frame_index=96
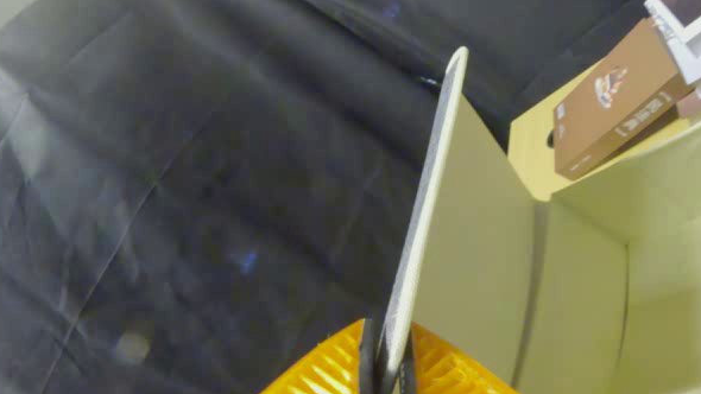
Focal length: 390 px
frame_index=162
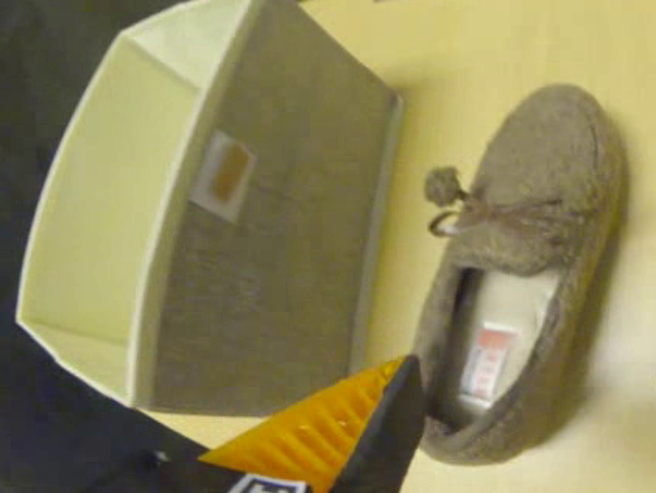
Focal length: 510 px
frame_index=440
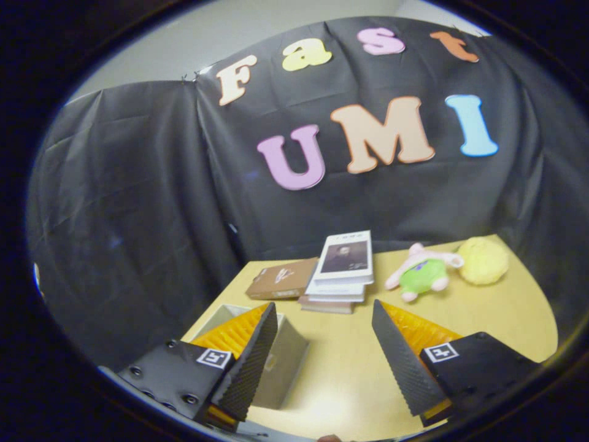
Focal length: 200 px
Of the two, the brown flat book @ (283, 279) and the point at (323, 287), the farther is the brown flat book @ (283, 279).
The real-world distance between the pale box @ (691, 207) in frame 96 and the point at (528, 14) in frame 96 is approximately 70.5 cm.
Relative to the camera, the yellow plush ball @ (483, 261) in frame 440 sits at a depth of 35.3 cm.
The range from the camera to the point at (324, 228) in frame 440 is 99.7 cm.
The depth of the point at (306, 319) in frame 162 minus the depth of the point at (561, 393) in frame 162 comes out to 6.2 cm.
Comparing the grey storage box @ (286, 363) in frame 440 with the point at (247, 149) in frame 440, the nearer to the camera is the grey storage box @ (286, 363) in frame 440.
